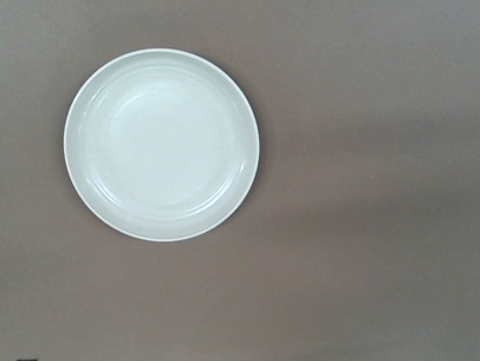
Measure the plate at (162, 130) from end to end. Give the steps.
Physical span ~ 19.7 cm
Opposite edges: (64, 144), (258, 144)
Span in the image = 258 - 64 = 194 px
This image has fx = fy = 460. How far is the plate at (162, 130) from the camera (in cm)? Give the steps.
Distance from the camera = focal length * physical span / span in the image = 460 * 19.7 / 194 = 46.7 cm
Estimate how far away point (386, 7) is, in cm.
44.8
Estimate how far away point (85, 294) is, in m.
0.542
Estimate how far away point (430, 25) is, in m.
0.454
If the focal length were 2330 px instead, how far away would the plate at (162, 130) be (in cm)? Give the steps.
Distance from the camera = focal length * physical span / span in the image = 2330 * 19.7 / 194 = 236.6 cm
